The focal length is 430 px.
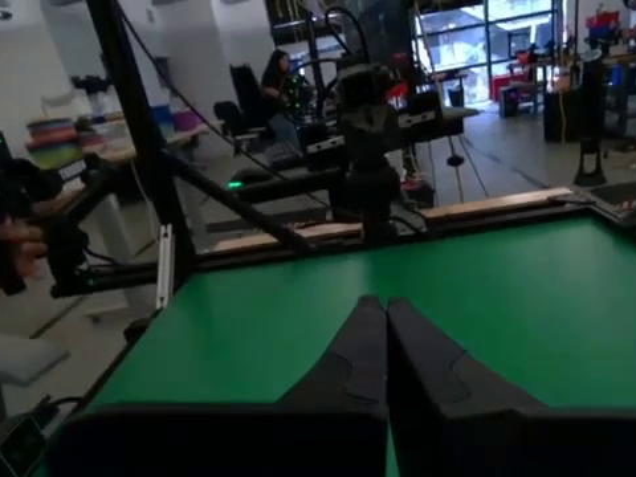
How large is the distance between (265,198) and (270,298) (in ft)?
1.66

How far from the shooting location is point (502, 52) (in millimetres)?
4208

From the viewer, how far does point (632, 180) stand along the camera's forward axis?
118.68 inches

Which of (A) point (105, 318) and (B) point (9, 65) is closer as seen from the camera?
(A) point (105, 318)

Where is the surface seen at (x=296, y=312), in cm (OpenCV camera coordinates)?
(-2.9, 10.2, 60.0)

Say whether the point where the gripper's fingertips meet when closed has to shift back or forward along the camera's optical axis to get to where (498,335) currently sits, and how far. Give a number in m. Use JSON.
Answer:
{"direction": "forward", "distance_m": 0.353}

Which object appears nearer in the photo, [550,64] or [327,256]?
[327,256]

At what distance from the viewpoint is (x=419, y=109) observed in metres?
0.56

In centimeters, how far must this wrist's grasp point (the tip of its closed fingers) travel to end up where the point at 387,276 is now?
54.6

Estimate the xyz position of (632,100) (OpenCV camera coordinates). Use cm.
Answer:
(290.0, -127.6, 381.2)

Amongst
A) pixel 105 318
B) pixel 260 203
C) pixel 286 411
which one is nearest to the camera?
pixel 286 411

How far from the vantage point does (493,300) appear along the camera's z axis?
530mm

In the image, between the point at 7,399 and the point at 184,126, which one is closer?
the point at 7,399

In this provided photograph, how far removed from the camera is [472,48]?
4232 mm

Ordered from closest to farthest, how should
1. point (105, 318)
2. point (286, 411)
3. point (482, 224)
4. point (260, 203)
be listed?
point (286, 411) < point (482, 224) < point (260, 203) < point (105, 318)

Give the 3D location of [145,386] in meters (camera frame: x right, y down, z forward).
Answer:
(-0.200, 0.171, 0.508)

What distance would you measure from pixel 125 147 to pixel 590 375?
2174mm

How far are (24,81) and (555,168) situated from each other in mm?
4469

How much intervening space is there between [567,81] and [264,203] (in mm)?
3716

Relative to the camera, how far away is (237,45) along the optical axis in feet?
14.65

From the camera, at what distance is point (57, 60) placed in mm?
3831

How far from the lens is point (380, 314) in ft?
0.30

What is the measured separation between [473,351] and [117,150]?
6.807 feet

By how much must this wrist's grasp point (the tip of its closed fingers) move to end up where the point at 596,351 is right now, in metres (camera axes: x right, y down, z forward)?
(0.259, 0.092, 0.300)

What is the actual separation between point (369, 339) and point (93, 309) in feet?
9.45

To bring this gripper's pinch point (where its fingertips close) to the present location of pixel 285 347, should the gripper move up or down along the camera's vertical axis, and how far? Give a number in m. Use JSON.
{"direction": "down", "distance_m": 0.113}

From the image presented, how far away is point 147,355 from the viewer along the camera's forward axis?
56.9 cm
